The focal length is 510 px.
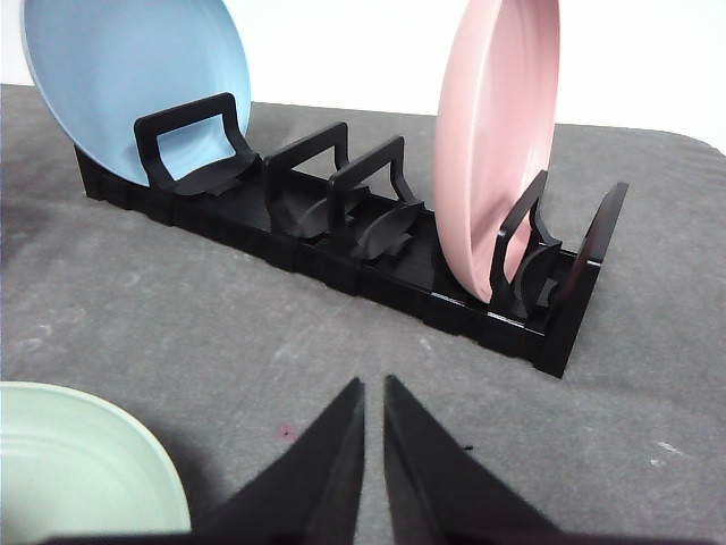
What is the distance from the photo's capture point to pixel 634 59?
62.5 centimetres

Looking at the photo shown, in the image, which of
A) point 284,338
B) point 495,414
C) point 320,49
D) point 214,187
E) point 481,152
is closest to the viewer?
point 495,414

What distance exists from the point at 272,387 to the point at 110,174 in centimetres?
24.9

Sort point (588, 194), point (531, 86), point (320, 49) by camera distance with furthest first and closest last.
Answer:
1. point (320, 49)
2. point (588, 194)
3. point (531, 86)

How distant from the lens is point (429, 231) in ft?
1.336

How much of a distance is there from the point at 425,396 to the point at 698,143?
0.604 metres

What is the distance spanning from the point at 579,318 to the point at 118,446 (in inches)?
9.13

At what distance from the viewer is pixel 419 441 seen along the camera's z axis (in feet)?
0.300

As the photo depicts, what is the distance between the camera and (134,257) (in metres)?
0.367

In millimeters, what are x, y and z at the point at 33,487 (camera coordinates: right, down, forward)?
(-139, 89, 209)

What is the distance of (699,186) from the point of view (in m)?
0.551

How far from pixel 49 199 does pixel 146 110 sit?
109 millimetres

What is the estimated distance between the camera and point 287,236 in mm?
359

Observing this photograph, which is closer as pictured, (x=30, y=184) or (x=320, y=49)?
(x=30, y=184)

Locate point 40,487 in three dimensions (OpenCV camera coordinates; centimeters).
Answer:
(-13.6, 8.9, 21.0)

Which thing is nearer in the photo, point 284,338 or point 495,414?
point 495,414

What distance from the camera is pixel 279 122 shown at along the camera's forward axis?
0.632 metres

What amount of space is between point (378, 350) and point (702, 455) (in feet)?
0.575

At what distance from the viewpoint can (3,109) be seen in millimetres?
598

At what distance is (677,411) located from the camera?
11.11 inches

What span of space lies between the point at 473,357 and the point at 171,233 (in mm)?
248

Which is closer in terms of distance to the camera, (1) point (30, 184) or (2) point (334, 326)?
(2) point (334, 326)

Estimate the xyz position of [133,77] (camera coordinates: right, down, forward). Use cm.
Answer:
(-19.5, -15.7, 41.9)
